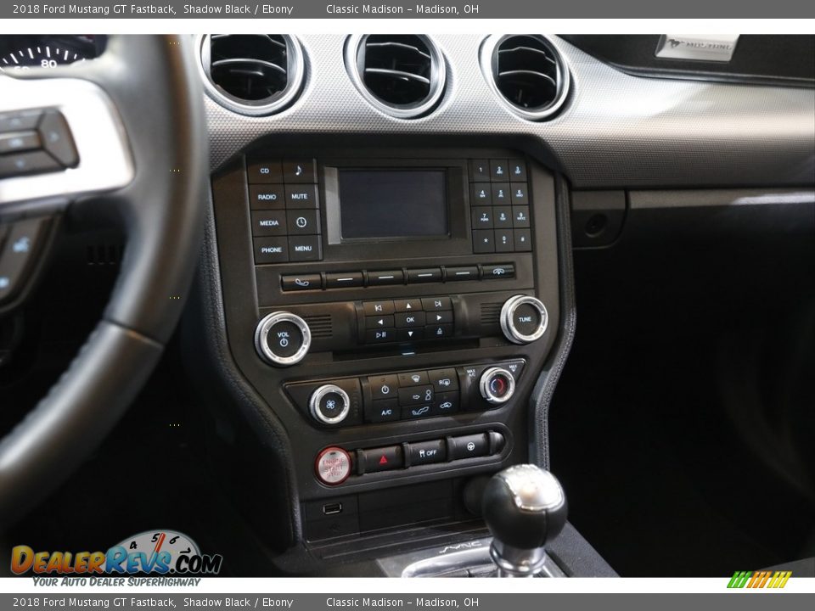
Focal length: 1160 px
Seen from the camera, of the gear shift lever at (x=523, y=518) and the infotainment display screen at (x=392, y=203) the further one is the infotainment display screen.
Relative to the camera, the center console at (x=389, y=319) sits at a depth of 999 mm.
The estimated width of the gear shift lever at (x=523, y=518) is 64 mm.
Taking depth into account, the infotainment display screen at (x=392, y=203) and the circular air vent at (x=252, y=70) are 165 mm apart.
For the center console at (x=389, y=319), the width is 288 mm.
